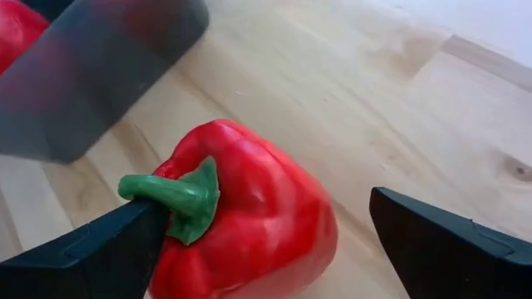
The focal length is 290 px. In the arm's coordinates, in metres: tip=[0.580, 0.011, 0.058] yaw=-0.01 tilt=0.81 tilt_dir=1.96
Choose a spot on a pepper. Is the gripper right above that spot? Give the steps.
Pepper: pixel (244, 217)
Going straight down, the gripper lands at: (277, 205)
Error right in the image ≈ -0.004 m
Error up in the image ≈ -0.007 m
Image right, in the arm's axes = (cos(yaw), sin(yaw)) = (cos(-0.01), sin(-0.01)) = (1.000, -0.010)
Image up, in the arm's axes = (-sin(yaw), cos(yaw)) = (0.010, 1.000)
Move = error right * image right + error up * image up = -0.004 * (1.000, -0.010) + (-0.007) * (0.010, 1.000) = (-0.004, -0.007) m
Target = tip + move = (0.580, 0.011) + (-0.004, -0.007) = (0.576, 0.004) m
Length of the move = sqrt((-0.004)^2 + (-0.007)^2) = 0.008 m
Lined up (within 0.02 m)? 0.008 < 0.02, so yes
